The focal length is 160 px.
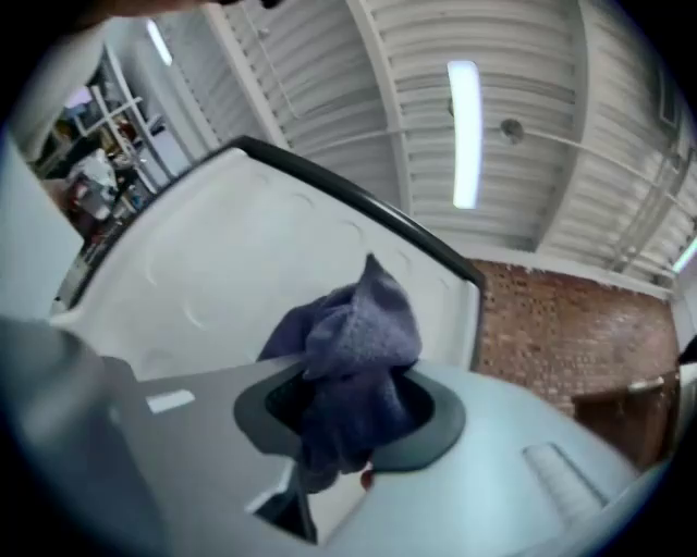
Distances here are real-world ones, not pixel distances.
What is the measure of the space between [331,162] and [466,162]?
153.4 cm

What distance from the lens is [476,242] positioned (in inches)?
72.60

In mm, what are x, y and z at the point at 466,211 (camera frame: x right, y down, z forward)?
(1344, -699, 1619)

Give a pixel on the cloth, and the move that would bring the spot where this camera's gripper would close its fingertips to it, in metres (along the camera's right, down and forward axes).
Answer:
(354, 358), offset (0.009, -0.011, -0.032)

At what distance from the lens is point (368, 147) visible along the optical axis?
1.524m

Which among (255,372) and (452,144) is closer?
(255,372)

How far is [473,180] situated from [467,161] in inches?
6.29

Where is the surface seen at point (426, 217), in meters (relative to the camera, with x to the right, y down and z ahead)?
(0.954, -0.692, 1.921)

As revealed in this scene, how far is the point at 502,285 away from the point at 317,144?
261.8 centimetres

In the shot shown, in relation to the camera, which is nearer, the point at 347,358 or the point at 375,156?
the point at 347,358

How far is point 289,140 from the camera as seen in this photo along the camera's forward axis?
69.37 inches

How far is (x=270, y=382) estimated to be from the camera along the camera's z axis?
63 millimetres

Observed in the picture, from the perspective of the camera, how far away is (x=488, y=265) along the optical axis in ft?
4.890

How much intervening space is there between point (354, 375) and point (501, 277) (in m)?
2.011

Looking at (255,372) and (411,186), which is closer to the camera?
(255,372)

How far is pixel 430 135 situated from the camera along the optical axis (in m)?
1.183

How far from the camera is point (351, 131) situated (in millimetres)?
1438

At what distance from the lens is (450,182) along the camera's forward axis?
145.9 cm
